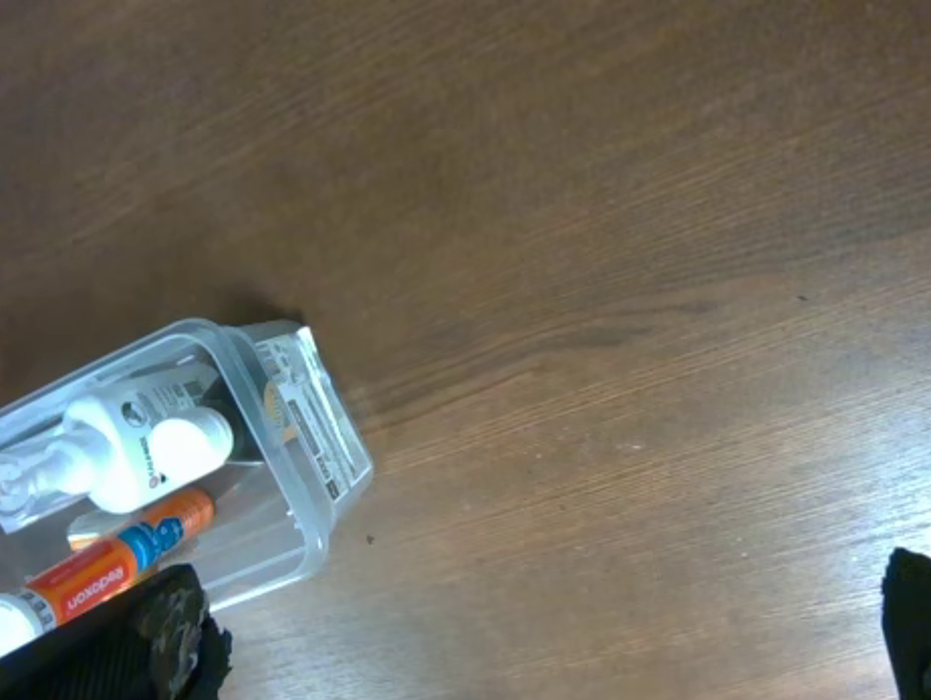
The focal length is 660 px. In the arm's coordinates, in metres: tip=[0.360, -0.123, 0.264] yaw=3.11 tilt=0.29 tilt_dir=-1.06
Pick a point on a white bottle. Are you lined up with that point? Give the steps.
White bottle: at (91, 462)
Going straight down, the gripper lands at: (597, 336)
Offset right in the image ≈ -0.226 m
Offset up in the image ≈ -0.049 m
Image right, in the arm's axes = (cos(yaw), sin(yaw)) = (cos(3.11), sin(3.11)) = (-1.000, 0.032)
Image up, in the arm's axes = (-sin(yaw), cos(yaw)) = (-0.032, -1.000)
Move = offset right · image right + offset up · image up = -0.226 · (-1.000, 0.032) + (-0.049) · (-0.032, -1.000) = (0.228, 0.042) m
Goal = tip + move = (0.360, -0.123) + (0.228, 0.042) = (0.588, -0.081) m
Distance to move = √(0.228² + 0.042²) = 0.232 m
Lined up (within 0.02 m)? 0.232 ≥ 0.02, so no
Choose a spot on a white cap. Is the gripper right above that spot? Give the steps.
White cap: at (190, 440)
Going straight down, the gripper lands at: (597, 336)
Offset right in the image ≈ -0.171 m
Offset up in the image ≈ -0.034 m
Image right, in the arm's axes = (cos(yaw), sin(yaw)) = (cos(3.11), sin(3.11)) = (-1.000, 0.032)
Image up, in the arm's axes = (-sin(yaw), cos(yaw)) = (-0.032, -1.000)
Move = offset right · image right + offset up · image up = -0.171 · (-1.000, 0.032) + (-0.034) · (-0.032, -1.000) = (0.172, 0.029) m
Goal = tip + move = (0.360, -0.123) + (0.172, 0.029) = (0.532, -0.094) m
Distance to move = √(0.172² + 0.029²) = 0.174 m
Lined up (within 0.02 m)? 0.174 ≥ 0.02, so no
